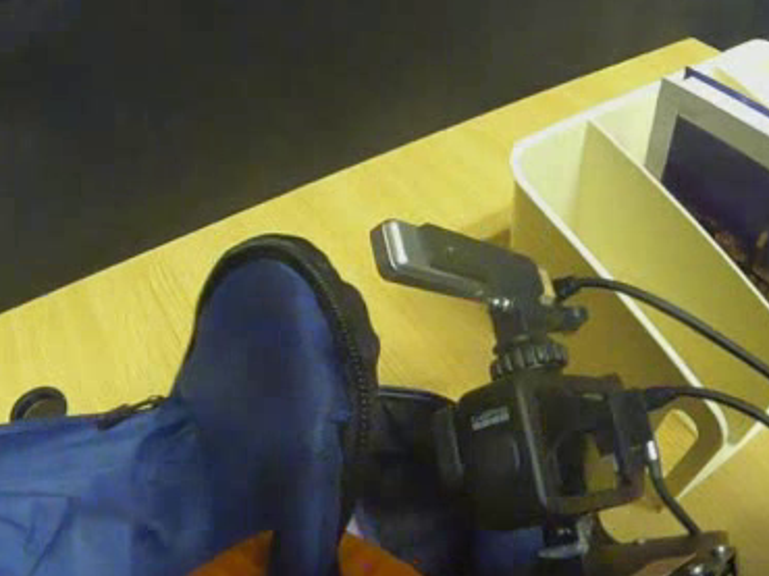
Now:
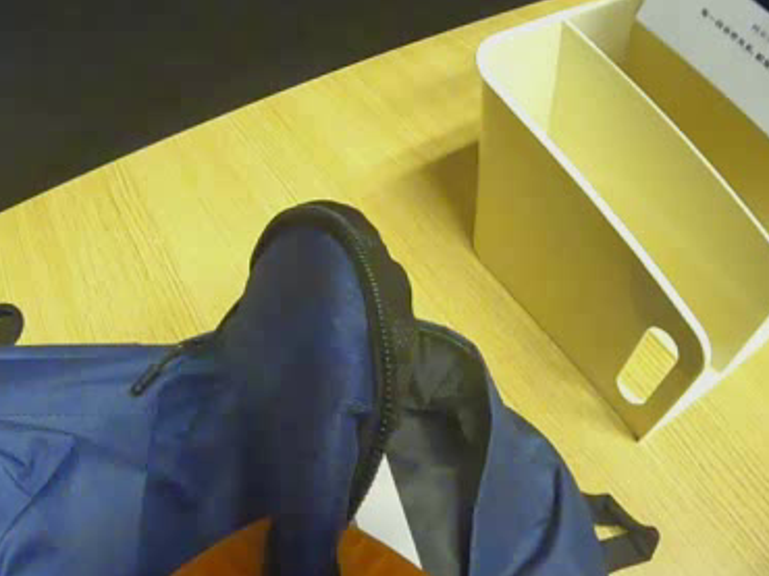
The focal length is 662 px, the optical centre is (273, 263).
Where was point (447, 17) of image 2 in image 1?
[472, 108]
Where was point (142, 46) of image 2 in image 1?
[184, 138]
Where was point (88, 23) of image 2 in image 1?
[133, 116]
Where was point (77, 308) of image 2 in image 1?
[119, 392]
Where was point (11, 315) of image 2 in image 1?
[53, 397]
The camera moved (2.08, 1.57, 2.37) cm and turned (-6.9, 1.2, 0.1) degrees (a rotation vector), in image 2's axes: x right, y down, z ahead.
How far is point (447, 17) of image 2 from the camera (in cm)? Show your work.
Match in image 1: (472, 108)
Lens distortion: too large to triangulate
Depth by eye ≈ 65.5 cm
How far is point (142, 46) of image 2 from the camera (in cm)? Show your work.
Match in image 1: (184, 138)
Lens distortion: too large to triangulate
Depth by eye ≈ 53.1 cm
